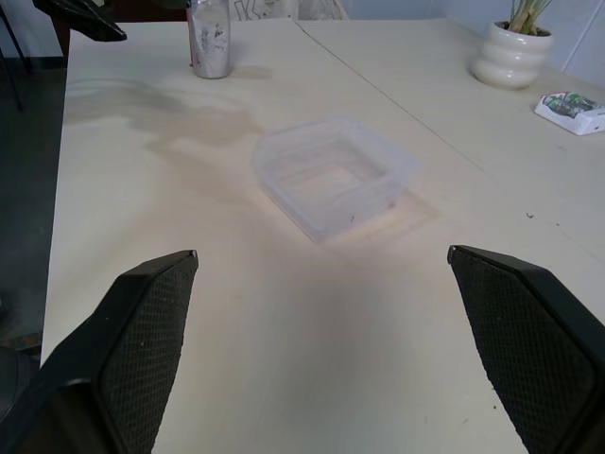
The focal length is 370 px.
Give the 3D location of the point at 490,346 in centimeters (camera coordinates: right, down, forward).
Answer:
(4.3, 2.7, 8.3)

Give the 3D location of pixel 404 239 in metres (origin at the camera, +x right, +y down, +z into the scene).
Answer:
(0.090, 0.012, 0.313)

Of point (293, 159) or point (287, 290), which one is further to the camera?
point (293, 159)

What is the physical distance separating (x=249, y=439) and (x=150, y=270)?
14.5 centimetres

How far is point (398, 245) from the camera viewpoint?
30.8cm

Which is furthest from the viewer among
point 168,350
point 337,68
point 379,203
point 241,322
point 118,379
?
point 337,68

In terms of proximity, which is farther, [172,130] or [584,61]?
[584,61]

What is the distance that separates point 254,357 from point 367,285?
9.9 cm

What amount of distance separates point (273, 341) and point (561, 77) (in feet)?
2.382

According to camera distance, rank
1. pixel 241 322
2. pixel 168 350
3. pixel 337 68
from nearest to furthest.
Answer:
pixel 168 350
pixel 241 322
pixel 337 68

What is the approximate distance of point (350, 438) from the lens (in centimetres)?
19.4

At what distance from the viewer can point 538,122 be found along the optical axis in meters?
0.519

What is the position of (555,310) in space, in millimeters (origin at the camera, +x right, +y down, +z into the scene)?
(45, 15, 65)

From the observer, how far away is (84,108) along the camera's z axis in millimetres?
424

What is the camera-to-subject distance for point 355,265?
28.7 cm

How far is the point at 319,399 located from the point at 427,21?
3.026 feet

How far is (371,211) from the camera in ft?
1.097

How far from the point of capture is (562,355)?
6.1 cm

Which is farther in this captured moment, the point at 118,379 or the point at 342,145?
the point at 342,145

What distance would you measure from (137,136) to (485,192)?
36.4 cm

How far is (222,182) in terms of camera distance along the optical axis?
0.347 metres

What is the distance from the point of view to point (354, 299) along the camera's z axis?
26.2 centimetres

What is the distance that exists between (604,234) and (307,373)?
1.039ft
